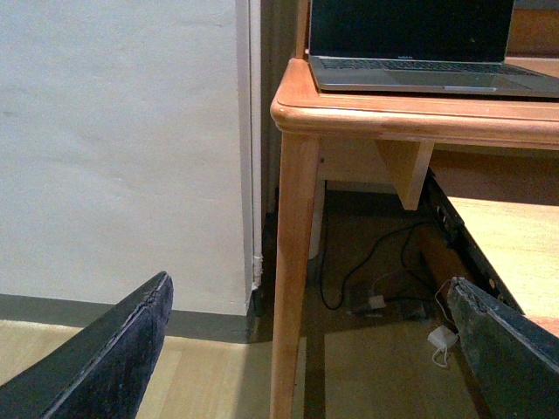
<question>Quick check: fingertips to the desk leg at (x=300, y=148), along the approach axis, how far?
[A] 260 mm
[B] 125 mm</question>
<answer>[A]</answer>
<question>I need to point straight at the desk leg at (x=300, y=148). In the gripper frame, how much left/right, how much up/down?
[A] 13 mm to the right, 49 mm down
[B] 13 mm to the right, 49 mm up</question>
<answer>[A]</answer>
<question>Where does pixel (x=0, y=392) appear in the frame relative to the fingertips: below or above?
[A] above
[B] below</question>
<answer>[B]</answer>
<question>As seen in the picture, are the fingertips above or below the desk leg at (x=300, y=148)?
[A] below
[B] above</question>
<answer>[A]</answer>
